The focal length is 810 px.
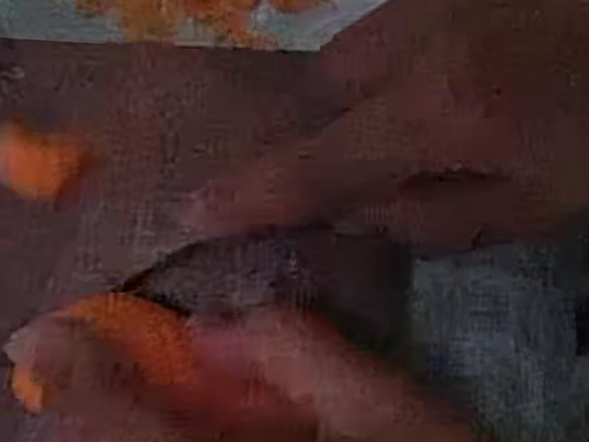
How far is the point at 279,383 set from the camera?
0.183 meters

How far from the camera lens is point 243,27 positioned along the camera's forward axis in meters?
0.297

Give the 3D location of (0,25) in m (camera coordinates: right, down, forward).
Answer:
(-0.105, -0.074, 0.329)

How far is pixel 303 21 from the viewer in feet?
0.960

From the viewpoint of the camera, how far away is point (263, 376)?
18.6 centimetres

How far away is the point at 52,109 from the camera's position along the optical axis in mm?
262

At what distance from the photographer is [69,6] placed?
0.324 meters

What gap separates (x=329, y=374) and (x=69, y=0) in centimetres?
20.3

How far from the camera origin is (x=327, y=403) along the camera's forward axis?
178 mm

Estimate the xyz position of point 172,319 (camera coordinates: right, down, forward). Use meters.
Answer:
(-0.027, 0.023, 0.216)

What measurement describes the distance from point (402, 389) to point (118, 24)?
0.195 m

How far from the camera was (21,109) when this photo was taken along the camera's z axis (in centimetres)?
26.6

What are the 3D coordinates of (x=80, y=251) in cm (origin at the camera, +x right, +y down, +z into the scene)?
(-5.6, 0.7, 24.9)

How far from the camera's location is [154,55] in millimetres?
257
